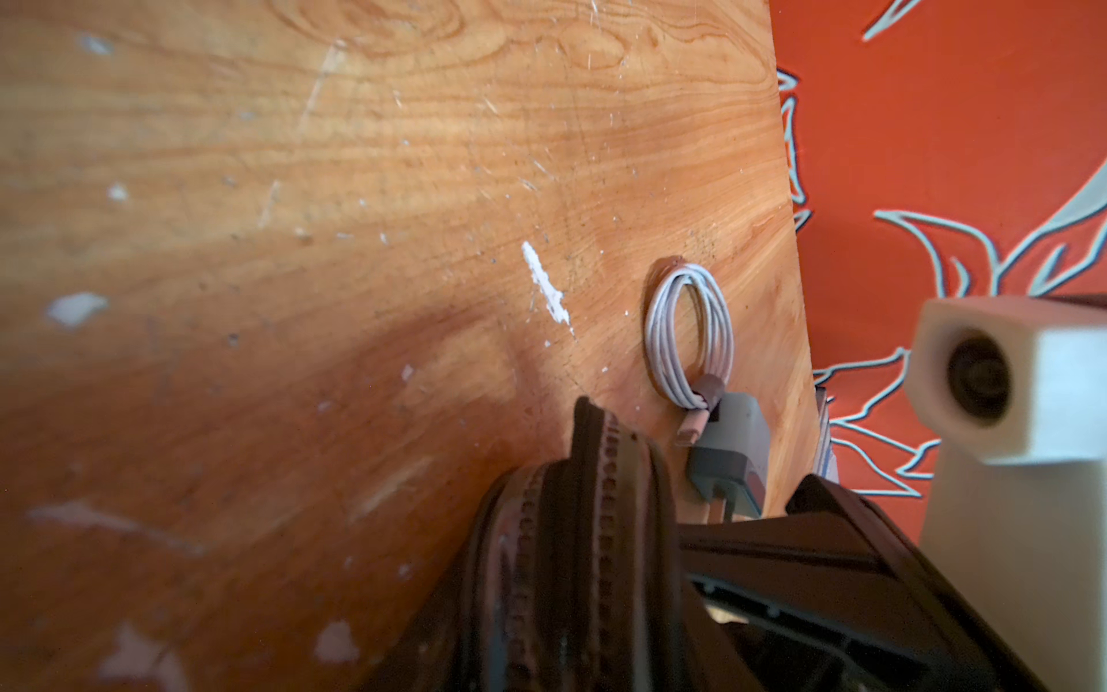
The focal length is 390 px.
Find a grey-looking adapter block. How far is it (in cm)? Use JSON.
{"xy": [728, 457], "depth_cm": 17.2}
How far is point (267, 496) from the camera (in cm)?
6.3
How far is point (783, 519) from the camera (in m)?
0.12
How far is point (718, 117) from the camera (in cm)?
22.2
